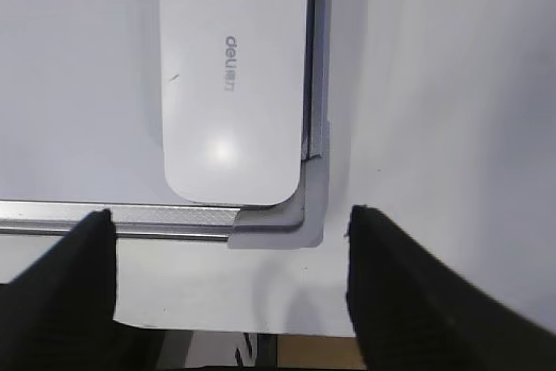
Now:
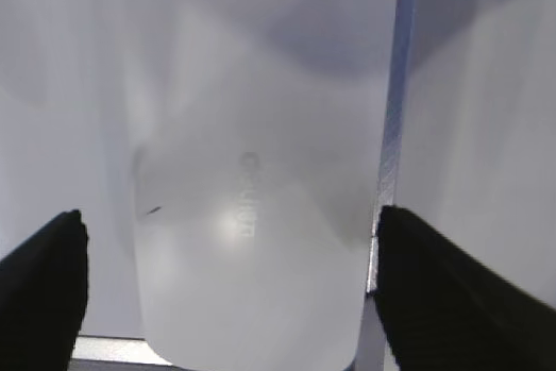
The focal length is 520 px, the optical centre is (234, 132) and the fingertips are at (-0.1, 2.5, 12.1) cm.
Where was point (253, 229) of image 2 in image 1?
[234, 84]
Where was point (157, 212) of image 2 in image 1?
[176, 78]
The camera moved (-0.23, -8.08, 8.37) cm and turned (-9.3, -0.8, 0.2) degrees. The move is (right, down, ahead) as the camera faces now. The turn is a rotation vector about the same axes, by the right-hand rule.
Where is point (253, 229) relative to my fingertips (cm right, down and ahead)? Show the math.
In image 1: (234, 84)
Lens distortion: small
Corrected for the turn = (234, 84) rotated by (9.3, 0.8, -0.2) degrees = (241, -3)
Disparity in y = -3 - 229 = -232 px
Pixels from centre = -3 - 132 = -135 px
Depth = (focal length · move down - pixels from centre · move ahead) / disparity = (520 · (-8.08) - (-135) · 8.37) / (-232) = (-4201.6 - (-1129.95)) / (-232) = -3071.65 / (-232) = 13.2 cm
Right of the camera = (x - centre x) · depth / focal length = (253 - 234) · 13.2 / 520 = 0.5 cm
Down from the camera = (y - centre y) · depth / focal length = (229 - 132) · 13.2 / 520 = 2.5 cm
From the fingertips = (right, down, depth) - fingertips = (0.5, 2.5, 13.2) - (-0.1, 2.5, 12.1) = (0.6, 0.0, 1.1) cm
Between the fingers? maybe
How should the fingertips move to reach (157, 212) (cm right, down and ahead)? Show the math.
In image 1: (176, 78)
Lens distortion: small
Corrected for the turn = (176, 78) rotated by (9.3, 0.8, -0.2) degrees = (181, -9)
Disparity in y = -9 - 212 = -221 px
Pixels from centre = -9 - 132 = -141 px
Depth = (focal length · move down - pixels from centre · move ahead) / disparity = (520 · (-8.08) - (-141) · 8.37) / (-221) = (-4201.6 - (-1180.17)) / (-221) = -3021.43 / (-221) = 13.7 cm
Right of the camera = (x - centre x) · depth / focal length = (157 - 234) · 13.7 / 520 = -2.0 cm
Down from the camera = (y - centre y) · depth / focal length = (212 - 132) · 13.7 / 520 = 2.1 cm
From the fingertips = (right, down, depth) - fingertips = (-2.0, 2.1, 13.7) - (-0.1, 2.5, 12.1) = (-1.9, -0.4, 1.6) cm
Between the fingers? no
